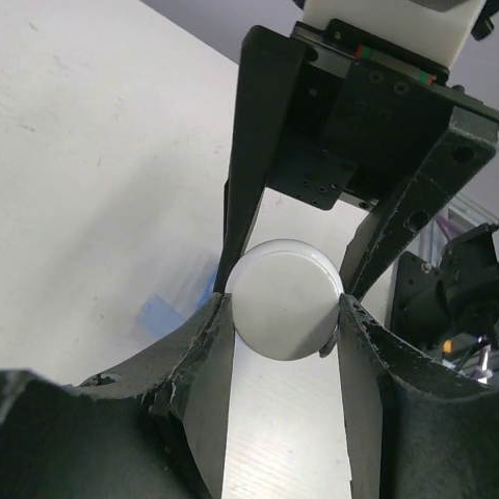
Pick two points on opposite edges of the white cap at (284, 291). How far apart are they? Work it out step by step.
Real span ≈ 4.3 cm
Edges: (272, 240), (301, 358)
Apparent span = √((301 - 272)² + (358 - 240)²) = 122 px
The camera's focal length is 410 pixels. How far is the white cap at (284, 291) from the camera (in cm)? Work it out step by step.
Distance = focal length · real span / apparent span = 410 · 4.3 / 122 = 14.5 cm
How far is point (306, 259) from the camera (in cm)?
14.2
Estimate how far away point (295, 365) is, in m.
0.383
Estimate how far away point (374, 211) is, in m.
0.194
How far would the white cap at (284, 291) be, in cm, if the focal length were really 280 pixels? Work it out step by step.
Distance = focal length · real span / apparent span = 280 · 4.3 / 122 = 9.9 cm
